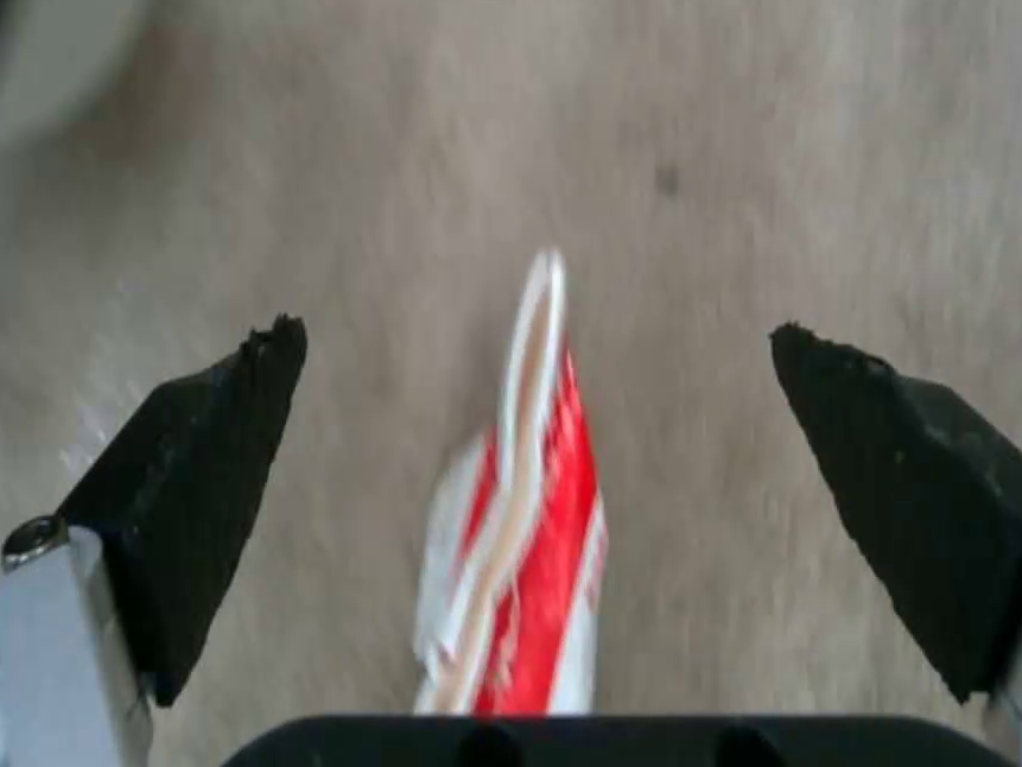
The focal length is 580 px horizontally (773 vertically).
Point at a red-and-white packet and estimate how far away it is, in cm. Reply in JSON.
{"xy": [516, 525], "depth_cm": 19.4}
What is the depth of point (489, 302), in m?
0.291
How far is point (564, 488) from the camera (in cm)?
24.1
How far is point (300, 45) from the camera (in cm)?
32.7
